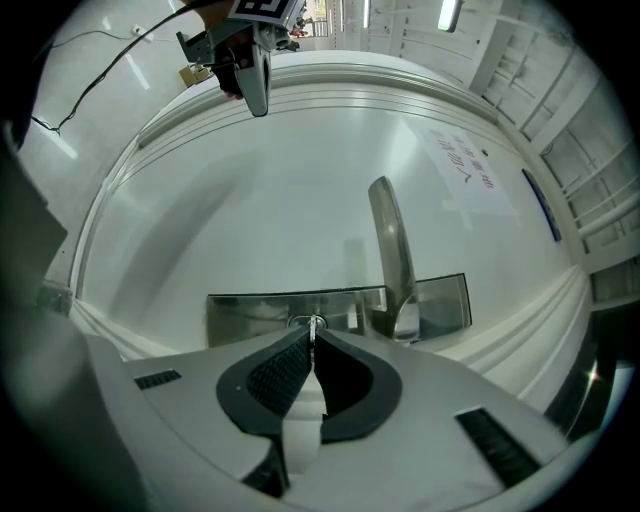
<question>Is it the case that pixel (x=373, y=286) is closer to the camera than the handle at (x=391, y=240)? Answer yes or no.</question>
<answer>No</answer>
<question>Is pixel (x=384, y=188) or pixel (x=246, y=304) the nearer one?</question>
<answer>Pixel (x=384, y=188)</answer>
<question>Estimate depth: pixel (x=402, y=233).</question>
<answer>10.3 centimetres</answer>
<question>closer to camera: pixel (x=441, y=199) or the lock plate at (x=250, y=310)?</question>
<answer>The lock plate at (x=250, y=310)</answer>
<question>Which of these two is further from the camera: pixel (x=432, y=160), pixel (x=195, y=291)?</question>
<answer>Pixel (x=432, y=160)</answer>
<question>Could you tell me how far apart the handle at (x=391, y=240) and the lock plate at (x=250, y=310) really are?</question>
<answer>15.6 centimetres</answer>
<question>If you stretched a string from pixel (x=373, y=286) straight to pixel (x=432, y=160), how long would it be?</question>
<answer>27.7 centimetres</answer>
